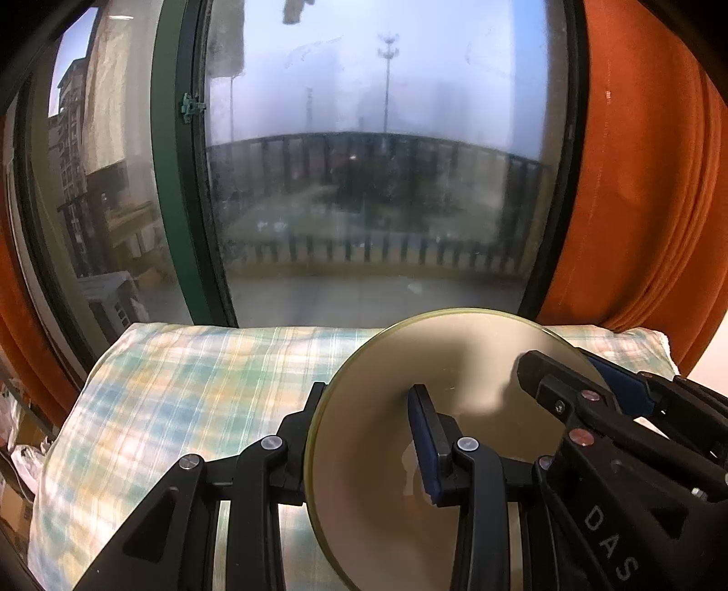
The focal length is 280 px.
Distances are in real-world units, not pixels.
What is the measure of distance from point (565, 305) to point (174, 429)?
0.629m

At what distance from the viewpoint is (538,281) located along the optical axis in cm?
52.1

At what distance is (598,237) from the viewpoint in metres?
0.331

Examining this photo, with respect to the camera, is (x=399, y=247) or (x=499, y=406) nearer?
(x=499, y=406)

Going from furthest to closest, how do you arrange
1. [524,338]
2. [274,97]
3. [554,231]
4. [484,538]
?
[554,231], [274,97], [524,338], [484,538]

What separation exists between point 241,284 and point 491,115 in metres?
0.608

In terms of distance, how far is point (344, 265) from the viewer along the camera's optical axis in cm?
55.6

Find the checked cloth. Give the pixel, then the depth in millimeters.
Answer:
[191,391], 285 millimeters

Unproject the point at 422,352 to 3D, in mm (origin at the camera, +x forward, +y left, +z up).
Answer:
(120, -24, -15)

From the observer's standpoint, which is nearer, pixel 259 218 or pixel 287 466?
pixel 287 466

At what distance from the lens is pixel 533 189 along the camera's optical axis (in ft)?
1.439

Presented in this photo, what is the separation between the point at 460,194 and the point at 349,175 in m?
0.205

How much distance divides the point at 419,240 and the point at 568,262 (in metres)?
0.287

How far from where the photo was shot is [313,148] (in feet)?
1.335

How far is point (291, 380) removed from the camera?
314 millimetres

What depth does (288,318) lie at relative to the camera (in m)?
0.636

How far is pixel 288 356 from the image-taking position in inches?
13.49

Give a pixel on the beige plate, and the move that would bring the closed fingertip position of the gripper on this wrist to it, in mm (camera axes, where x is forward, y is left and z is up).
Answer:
(391, 455), offset (-13, -12, -28)

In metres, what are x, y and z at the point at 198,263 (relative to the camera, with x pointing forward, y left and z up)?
(0.455, 0.320, 0.104)
